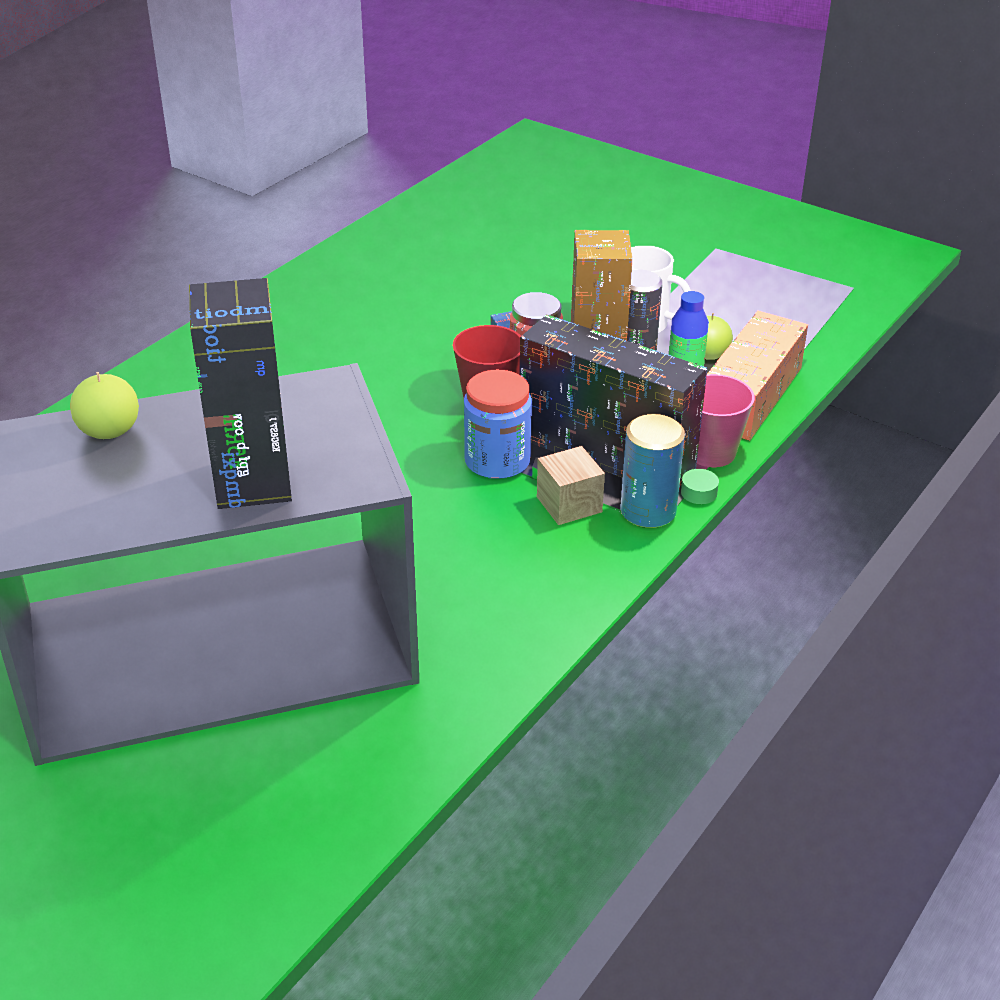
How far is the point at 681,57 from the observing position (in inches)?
172.50

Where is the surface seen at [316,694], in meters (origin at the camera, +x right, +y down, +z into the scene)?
(-0.187, 0.198, 1.473)

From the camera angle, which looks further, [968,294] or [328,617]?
[968,294]

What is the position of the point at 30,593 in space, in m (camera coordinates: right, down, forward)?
(-0.520, 0.104, 1.600)

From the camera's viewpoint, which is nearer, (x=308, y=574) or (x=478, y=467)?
(x=308, y=574)

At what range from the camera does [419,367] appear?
1952 mm

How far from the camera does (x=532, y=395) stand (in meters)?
1.768

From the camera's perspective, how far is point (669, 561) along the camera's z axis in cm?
164.7

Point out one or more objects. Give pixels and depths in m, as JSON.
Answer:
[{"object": "box", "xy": [764, 361], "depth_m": 1.835}, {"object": "cup", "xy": [723, 427], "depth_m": 1.728}]

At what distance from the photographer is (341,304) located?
2.076 meters

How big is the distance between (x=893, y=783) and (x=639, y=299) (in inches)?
29.39

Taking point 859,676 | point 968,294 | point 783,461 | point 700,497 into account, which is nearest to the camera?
point 859,676

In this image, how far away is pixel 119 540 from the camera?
128.9 cm

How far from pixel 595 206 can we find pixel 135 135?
2.057 m

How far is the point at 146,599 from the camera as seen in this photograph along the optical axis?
158.2cm

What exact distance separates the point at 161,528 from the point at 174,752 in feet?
0.832

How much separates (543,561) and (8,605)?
1.923 ft

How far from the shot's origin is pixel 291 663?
1.507m
